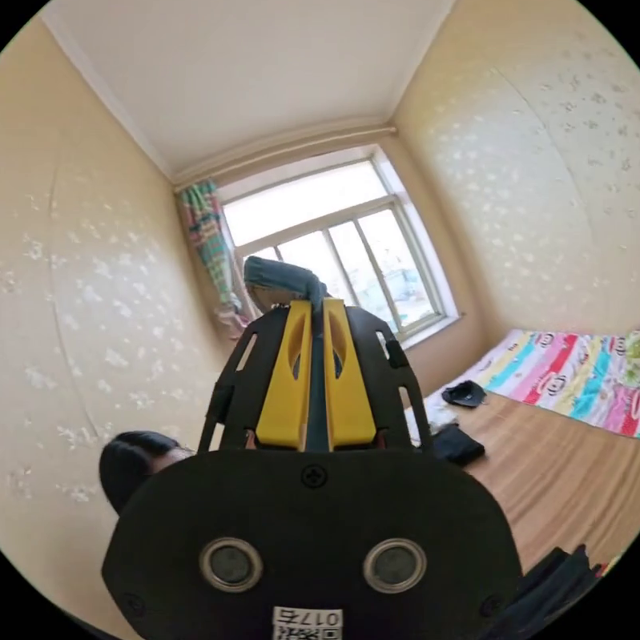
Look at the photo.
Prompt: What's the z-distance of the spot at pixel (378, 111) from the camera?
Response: 186.5 cm

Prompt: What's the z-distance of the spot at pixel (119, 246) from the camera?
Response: 87.8 cm

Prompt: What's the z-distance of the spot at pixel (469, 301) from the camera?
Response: 221.3 cm

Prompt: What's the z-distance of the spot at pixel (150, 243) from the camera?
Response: 121.4 cm

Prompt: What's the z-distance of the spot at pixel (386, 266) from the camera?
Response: 237.7 cm

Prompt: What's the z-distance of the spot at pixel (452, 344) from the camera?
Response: 219.6 cm

